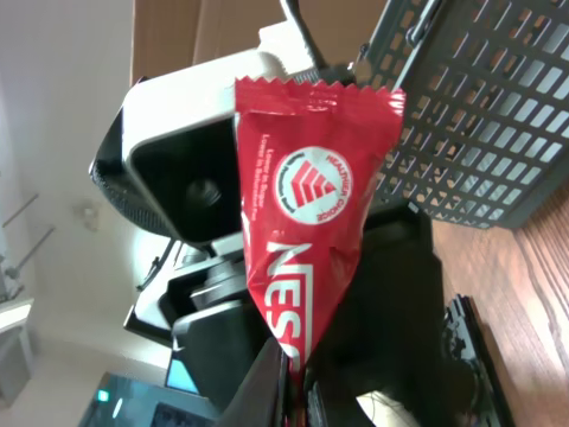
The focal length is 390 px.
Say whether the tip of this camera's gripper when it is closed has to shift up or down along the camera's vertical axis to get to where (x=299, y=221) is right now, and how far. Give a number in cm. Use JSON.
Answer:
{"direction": "up", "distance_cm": 3.3}

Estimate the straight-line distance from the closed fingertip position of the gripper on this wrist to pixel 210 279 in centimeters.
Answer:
5.5

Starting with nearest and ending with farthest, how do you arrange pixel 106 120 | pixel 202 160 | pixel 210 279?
1. pixel 202 160
2. pixel 210 279
3. pixel 106 120

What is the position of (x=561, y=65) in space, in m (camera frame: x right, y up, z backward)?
(0.287, 0.153, -0.384)

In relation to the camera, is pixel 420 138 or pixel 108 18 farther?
pixel 108 18

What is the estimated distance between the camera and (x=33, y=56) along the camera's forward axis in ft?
8.28

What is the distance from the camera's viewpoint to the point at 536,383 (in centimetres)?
43.6

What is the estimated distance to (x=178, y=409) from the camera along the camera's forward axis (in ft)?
7.01

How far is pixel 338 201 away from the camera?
7.6cm

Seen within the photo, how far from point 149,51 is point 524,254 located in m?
0.90

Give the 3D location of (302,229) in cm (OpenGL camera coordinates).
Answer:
(0.4, -0.3, -7.5)

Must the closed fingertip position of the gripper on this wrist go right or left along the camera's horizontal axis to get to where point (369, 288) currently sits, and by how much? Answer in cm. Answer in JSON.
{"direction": "right", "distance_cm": 2.2}

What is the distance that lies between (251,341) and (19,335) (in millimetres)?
4132

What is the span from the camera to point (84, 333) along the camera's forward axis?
3890 millimetres

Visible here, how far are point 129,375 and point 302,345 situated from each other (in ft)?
14.68

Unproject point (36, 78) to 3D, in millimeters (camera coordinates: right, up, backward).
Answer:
(-1663, 904, -2606)

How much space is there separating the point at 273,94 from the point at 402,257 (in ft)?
0.21

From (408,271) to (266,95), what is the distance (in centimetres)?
6.7

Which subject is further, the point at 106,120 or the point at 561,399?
the point at 106,120

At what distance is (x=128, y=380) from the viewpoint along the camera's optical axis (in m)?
3.79

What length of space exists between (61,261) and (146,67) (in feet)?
10.04

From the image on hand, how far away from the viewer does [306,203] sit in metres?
0.07

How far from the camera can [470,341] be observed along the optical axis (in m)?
0.54

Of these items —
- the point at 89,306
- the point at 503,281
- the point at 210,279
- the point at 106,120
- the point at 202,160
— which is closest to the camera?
the point at 202,160

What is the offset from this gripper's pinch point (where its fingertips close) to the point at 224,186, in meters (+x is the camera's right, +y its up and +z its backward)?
(-0.019, 0.042, -0.014)

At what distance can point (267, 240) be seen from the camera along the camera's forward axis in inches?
3.01
